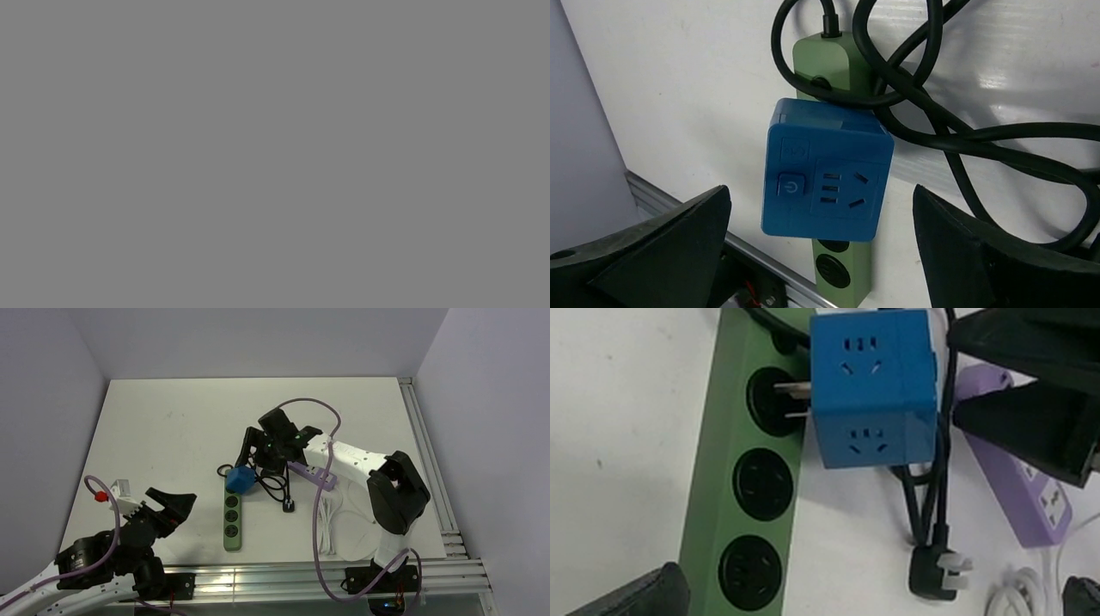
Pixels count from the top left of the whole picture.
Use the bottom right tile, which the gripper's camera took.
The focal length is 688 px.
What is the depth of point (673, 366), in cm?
34.5
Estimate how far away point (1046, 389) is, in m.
0.385
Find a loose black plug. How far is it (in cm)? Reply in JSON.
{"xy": [938, 571], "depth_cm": 46.4}
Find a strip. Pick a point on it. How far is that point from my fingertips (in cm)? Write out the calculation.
Where the fingertips would meet: pixel (872, 588), depth ≈ 14.9 cm
Strip: pixel (729, 590), depth ≈ 32.1 cm
Forward = object depth - fingertip depth = 32.1 - 14.9 = 17.2 cm
Right of the fingertips ≈ -7.4 cm
Down from the fingertips ≈ 2.2 cm
Distance = √(forward² + right² + down²) = √(17.2² + (-7.4)² + 2.2²) = 18.9 cm
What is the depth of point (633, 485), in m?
0.322
